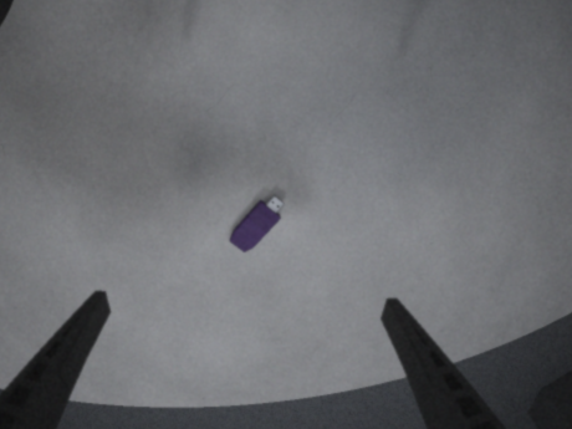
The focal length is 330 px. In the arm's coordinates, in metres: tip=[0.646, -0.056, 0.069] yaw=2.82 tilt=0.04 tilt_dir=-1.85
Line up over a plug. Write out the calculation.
Plug: at (256, 224)
Spot straight below the gripper: (248, 227)
Error right in the image ≈ 0.005 m
Error up in the image ≈ 0.002 m
Image right, in the arm's axes = (cos(yaw), sin(yaw)) = (cos(2.82), sin(2.82)) = (-0.949, 0.316)
Image up, in the arm's axes = (-sin(yaw), cos(yaw)) = (-0.316, -0.949)
Move = error right · image right + error up · image up = 0.005 · (-0.949, 0.316) + 0.002 · (-0.316, -0.949) = (-0.005, 0.000) m
Target = tip + move = (0.646, -0.056) + (-0.005, 0.000) = (0.641, -0.056) m
Distance to move = √((-0.005)² + 0.000²) = 0.005 m
Already lined up (within 0.02 m)? 0.005 < 0.02, so yes
